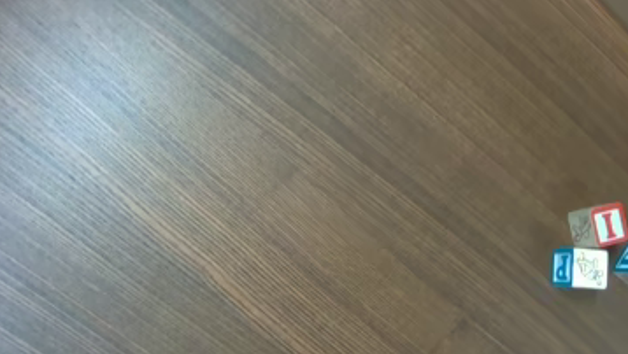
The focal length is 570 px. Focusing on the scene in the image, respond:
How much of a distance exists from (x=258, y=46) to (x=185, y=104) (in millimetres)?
67

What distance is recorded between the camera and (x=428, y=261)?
0.416 metres

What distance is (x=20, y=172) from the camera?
390 mm

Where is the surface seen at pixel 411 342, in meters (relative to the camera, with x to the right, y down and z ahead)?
(0.072, 0.122, 0.405)

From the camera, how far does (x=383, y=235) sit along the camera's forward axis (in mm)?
415

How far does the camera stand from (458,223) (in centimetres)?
42.4

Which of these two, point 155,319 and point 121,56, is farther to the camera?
point 121,56

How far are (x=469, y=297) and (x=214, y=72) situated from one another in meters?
0.246

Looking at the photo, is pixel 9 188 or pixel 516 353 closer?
pixel 9 188

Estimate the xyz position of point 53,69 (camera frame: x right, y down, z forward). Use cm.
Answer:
(-16.7, -6.9, 40.3)

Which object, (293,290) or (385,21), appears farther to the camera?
(385,21)

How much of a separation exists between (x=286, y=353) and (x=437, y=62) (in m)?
0.246

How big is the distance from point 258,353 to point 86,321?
4.36 inches

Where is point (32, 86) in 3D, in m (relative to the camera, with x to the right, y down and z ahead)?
(-0.179, -0.057, 0.400)

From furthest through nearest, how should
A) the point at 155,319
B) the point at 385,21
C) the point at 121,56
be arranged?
1. the point at 385,21
2. the point at 121,56
3. the point at 155,319

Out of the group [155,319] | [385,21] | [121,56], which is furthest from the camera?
[385,21]

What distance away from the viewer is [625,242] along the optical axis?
0.439 m

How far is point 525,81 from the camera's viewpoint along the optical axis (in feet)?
1.482

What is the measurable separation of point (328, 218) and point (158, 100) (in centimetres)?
14.0

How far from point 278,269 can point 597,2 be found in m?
0.350

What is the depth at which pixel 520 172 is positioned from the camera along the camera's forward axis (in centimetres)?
43.8

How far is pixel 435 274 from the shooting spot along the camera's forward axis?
41.6 centimetres

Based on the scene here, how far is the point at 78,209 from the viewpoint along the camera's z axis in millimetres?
391
